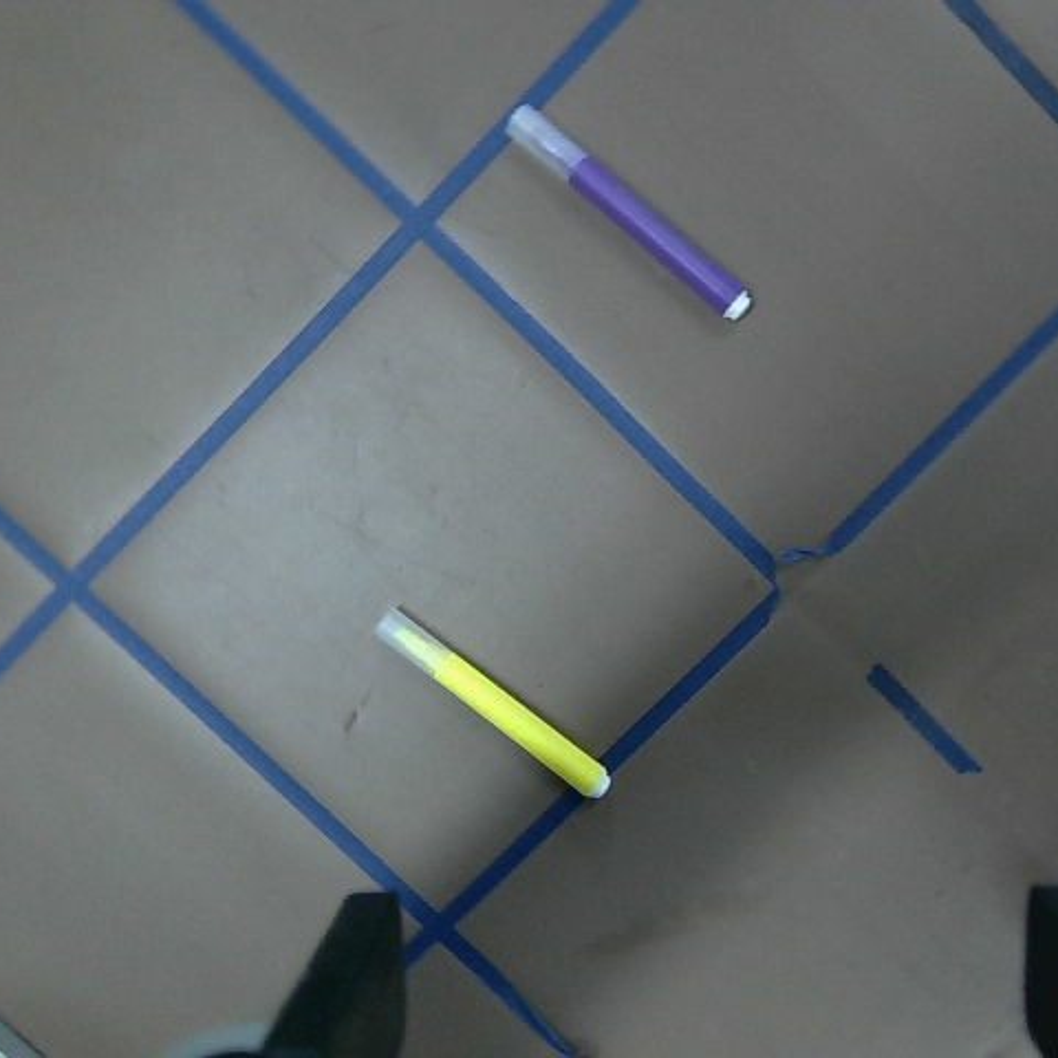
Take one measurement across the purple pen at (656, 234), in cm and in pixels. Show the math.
Real size ≈ 13.5 cm
Edge pixels: (512, 113), (747, 310)
Size in the image = √((747 − 512)² + (310 − 113)²) = 307 px
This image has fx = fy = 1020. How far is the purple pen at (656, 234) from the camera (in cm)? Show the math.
Depth = focal length × real size / size in the image = 1020 × 13.5 / 307 = 44.9 cm
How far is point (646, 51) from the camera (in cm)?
45.6
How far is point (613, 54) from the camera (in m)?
0.46
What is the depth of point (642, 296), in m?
0.47
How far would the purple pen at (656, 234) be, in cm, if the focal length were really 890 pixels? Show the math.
Depth = focal length × real size / size in the image = 890 × 13.5 / 307 = 39.1 cm
